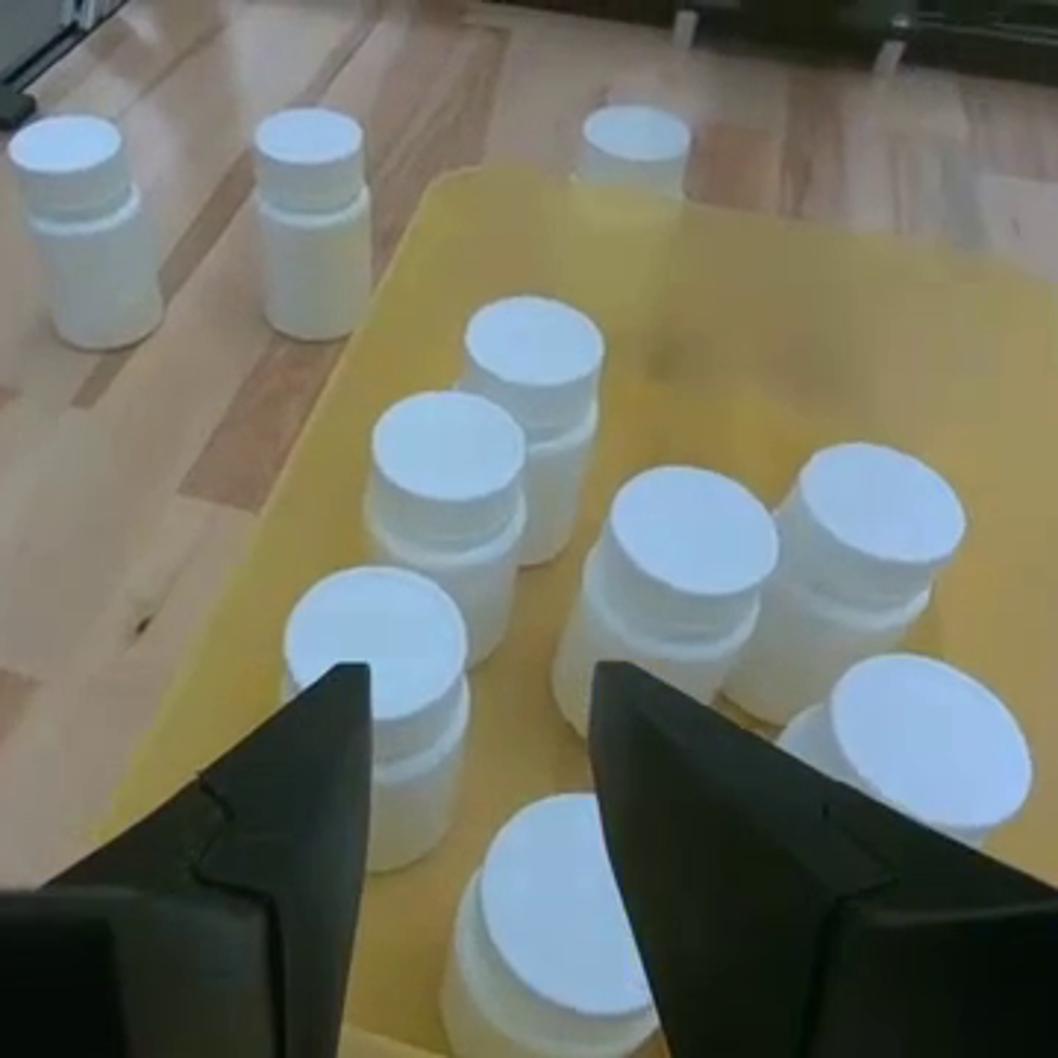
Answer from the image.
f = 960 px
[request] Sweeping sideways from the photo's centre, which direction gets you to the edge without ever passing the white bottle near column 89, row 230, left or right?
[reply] right
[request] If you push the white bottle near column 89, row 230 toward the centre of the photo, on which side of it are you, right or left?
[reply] left
